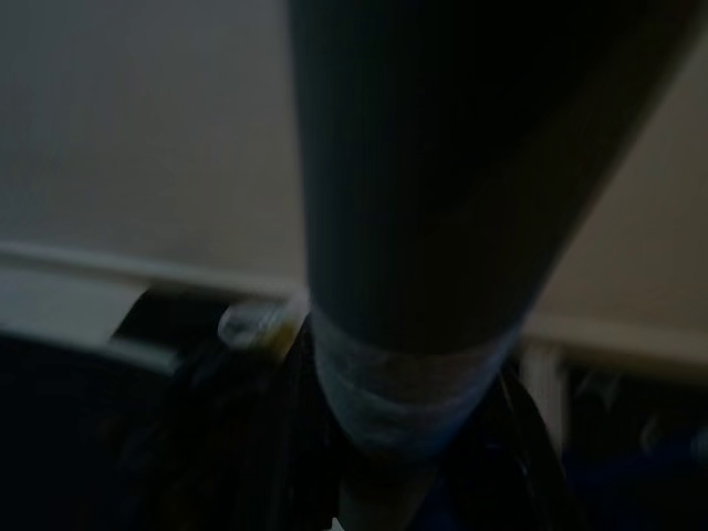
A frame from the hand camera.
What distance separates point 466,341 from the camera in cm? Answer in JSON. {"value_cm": 6.0}
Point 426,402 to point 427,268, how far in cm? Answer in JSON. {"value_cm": 2.1}
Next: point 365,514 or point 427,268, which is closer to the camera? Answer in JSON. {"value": "point 427,268"}
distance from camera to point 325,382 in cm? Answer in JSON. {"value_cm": 6.7}
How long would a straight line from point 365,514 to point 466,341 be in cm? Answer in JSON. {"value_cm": 4.0}
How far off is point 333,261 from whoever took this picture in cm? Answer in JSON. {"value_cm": 6.0}
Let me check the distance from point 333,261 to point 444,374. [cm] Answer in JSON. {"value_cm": 2.2}
